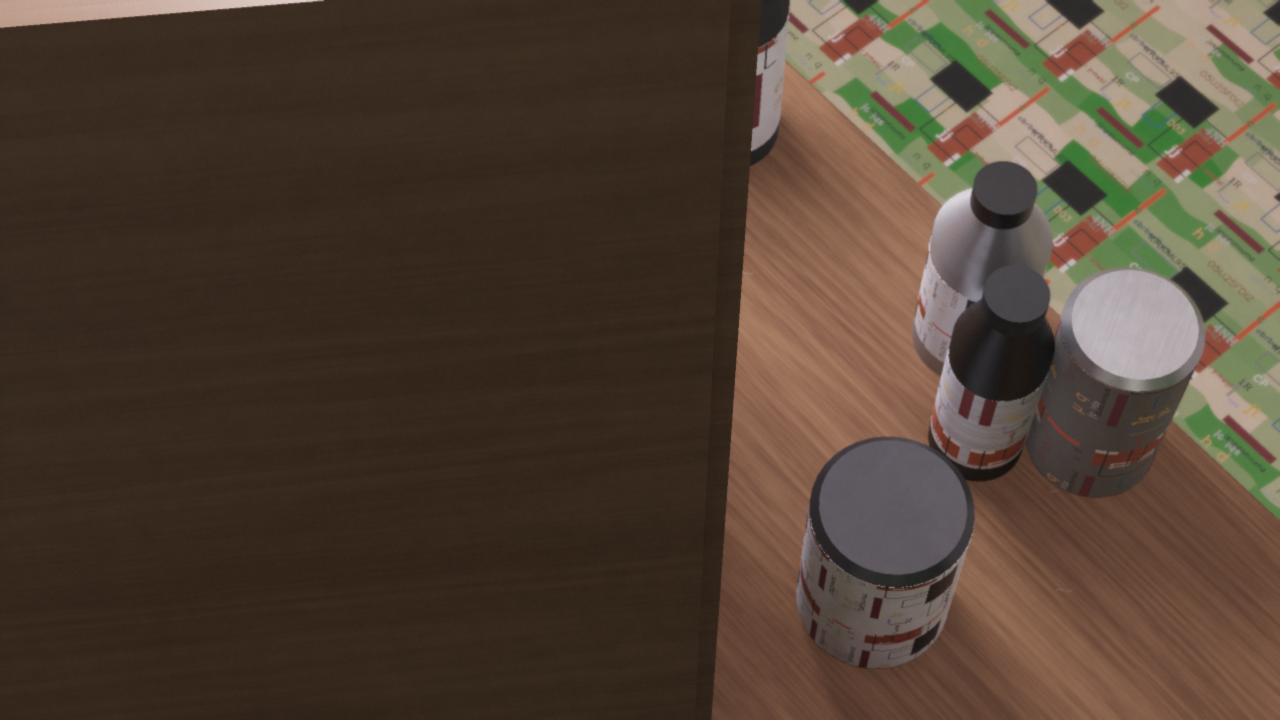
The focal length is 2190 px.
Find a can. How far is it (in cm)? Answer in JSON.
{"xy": [883, 551], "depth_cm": 96.5}
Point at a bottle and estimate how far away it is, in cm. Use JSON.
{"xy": [994, 375], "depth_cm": 101.0}
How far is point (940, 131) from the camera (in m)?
2.299
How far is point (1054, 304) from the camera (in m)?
2.197
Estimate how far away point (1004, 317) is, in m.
0.980
